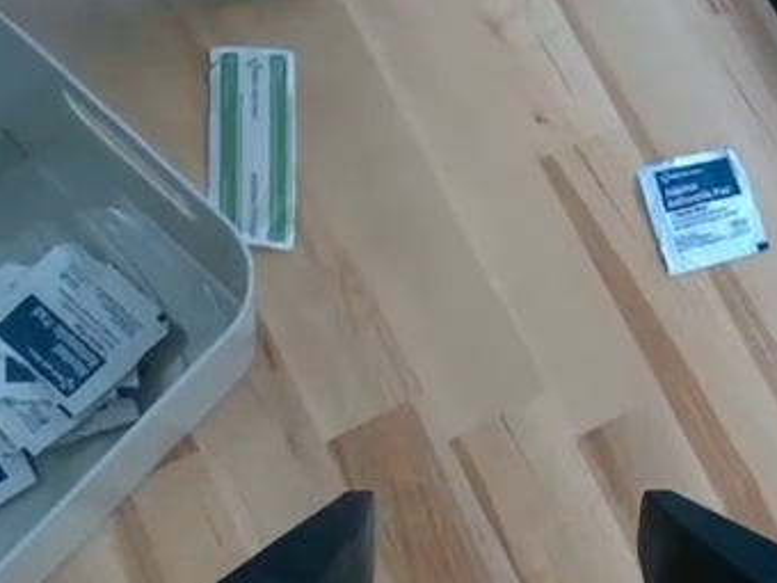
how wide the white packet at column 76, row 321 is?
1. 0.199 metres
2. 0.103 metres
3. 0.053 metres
3
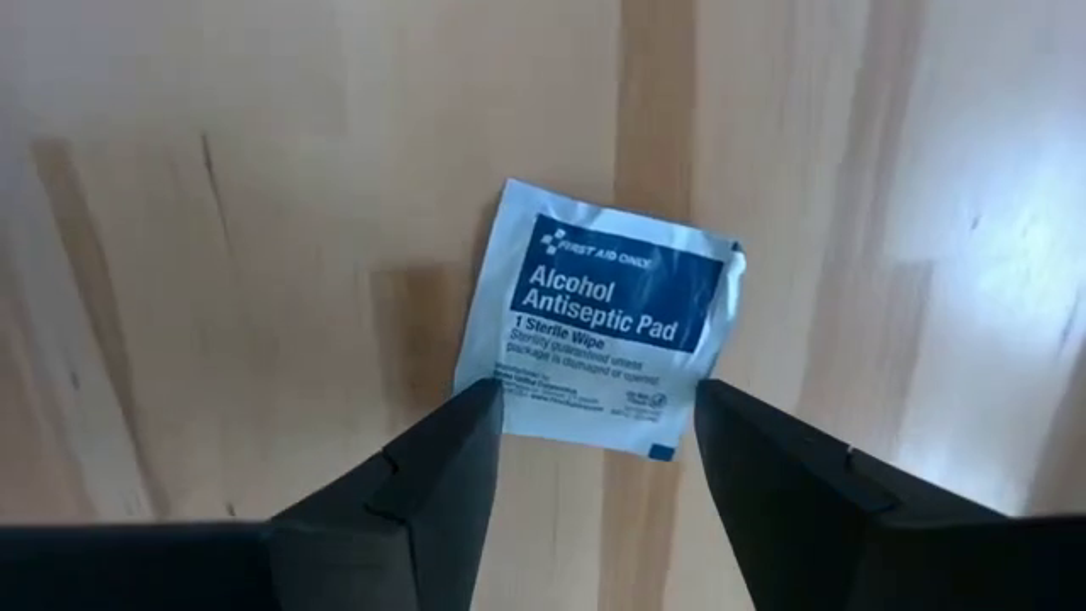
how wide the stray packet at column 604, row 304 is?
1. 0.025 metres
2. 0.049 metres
2
